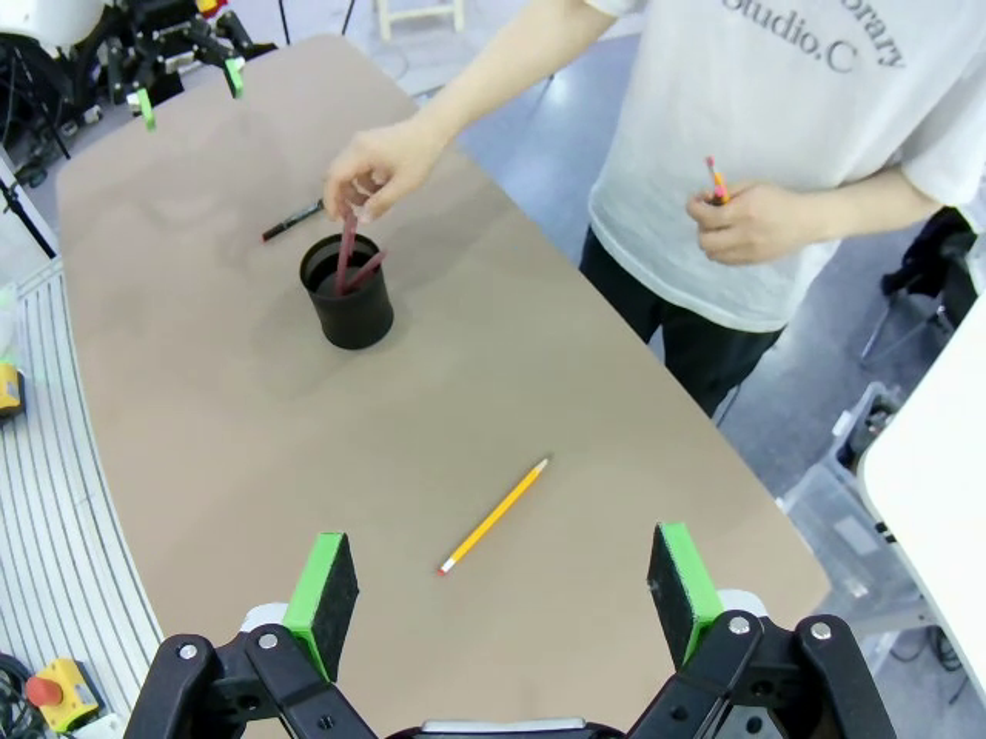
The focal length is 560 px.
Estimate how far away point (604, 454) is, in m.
0.55
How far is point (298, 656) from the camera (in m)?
0.09
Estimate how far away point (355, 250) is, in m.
0.55
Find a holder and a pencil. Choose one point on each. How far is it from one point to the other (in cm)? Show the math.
Holder: at (350, 297), depth ≈ 51.9 cm
Pencil: at (493, 516), depth ≈ 51.5 cm
Offset in the image plane ≈ 24.7 cm
Depth offset = 51.9 - 51.5 = 0.4 cm
Straight-line distance = sqrt(offset in the image plane^2 + depth offset^2) = sqrt(24.7^2 + 0.4^2) = 24.7 cm
